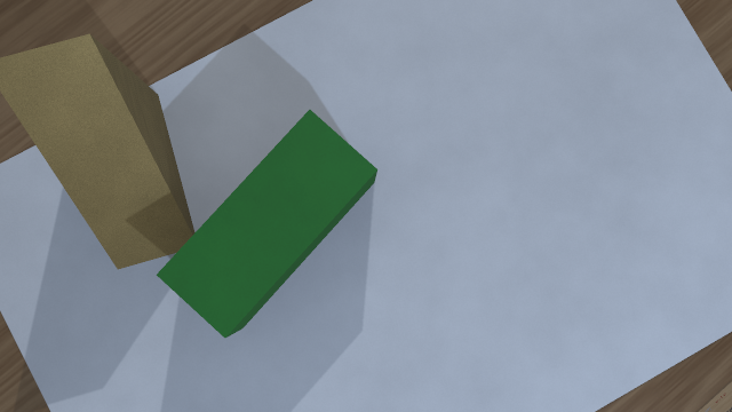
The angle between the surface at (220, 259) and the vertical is 90°.
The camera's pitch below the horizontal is 84°.
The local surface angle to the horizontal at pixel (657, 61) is 0°.
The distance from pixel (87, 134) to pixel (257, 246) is 0.095 m.
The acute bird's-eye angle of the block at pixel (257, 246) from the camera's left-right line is 48°.
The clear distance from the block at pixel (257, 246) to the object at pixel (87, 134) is 0.004 m.
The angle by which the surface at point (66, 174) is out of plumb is 43°.
